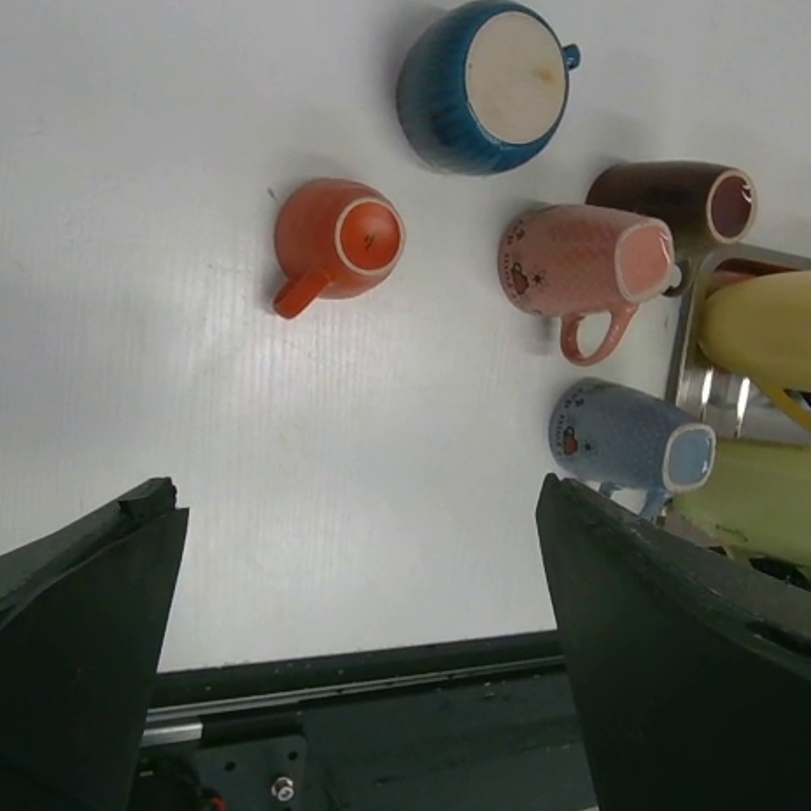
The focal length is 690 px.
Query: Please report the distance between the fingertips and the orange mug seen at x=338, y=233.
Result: approx. 20.5 cm
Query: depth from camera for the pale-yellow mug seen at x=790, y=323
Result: approx. 43.1 cm
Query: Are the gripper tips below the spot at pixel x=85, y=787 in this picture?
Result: no
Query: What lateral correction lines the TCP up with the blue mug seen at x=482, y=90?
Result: 5.7 cm right
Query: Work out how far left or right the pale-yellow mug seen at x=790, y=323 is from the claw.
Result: 26.9 cm right
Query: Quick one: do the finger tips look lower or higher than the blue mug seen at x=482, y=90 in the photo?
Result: lower
